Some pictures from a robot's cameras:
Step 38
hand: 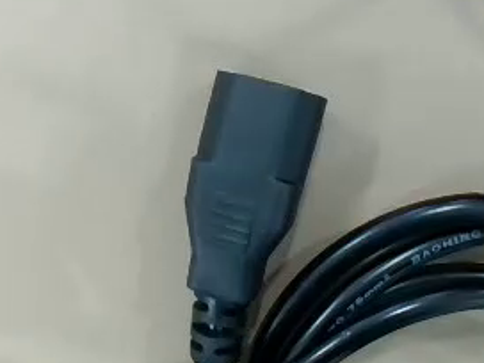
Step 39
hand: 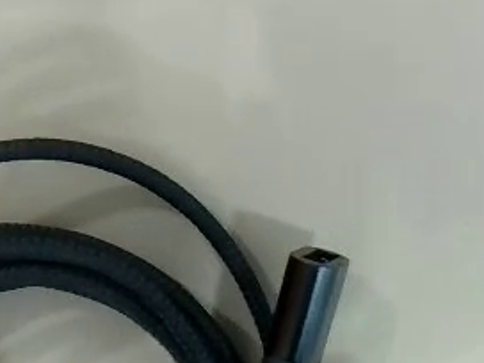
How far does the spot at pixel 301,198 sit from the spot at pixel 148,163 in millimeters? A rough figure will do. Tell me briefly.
roughly 34 millimetres
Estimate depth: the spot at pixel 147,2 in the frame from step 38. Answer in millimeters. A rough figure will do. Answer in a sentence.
The depth is 134 millimetres.
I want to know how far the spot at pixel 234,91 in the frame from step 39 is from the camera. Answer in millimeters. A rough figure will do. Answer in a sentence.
The depth is 139 millimetres.
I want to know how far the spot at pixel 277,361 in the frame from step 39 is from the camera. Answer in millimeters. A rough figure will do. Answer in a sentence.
I'd say 125 millimetres.
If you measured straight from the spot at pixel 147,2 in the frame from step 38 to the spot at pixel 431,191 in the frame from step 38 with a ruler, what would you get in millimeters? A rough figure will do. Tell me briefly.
Roughly 75 millimetres.
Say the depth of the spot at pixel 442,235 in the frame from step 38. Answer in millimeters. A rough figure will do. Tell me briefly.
About 133 millimetres.
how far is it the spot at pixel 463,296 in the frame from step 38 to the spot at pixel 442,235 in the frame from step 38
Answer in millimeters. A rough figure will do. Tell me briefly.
14 millimetres or so.
